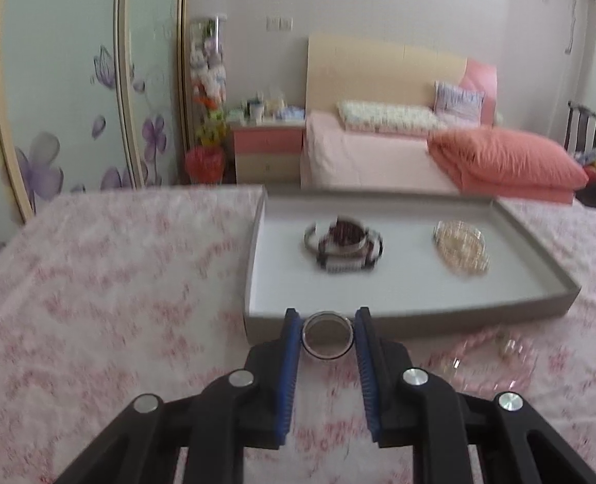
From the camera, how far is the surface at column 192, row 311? Approximately 26.1 cm
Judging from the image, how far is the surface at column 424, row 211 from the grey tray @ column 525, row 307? Approximately 20.1 cm
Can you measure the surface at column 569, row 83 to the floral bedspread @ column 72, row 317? Approximately 353.6 cm
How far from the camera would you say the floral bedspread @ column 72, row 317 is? Approximately 24.0 cm
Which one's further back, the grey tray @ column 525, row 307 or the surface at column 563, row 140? The surface at column 563, row 140
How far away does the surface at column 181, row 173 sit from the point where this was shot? Approximately 213.6 cm
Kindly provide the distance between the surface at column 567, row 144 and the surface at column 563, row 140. Approximately 68.1 cm
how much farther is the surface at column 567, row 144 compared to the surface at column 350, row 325 Approximately 162.8 cm
